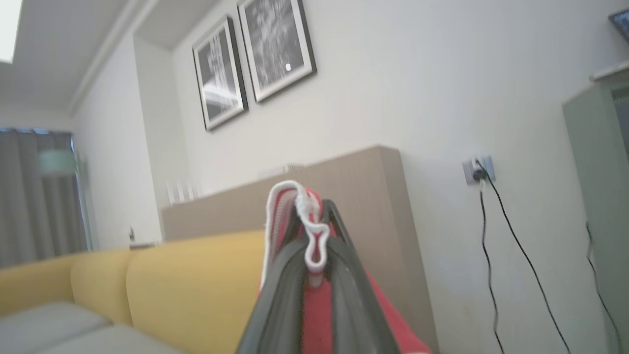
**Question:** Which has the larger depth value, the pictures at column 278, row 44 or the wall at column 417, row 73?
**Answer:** The pictures.

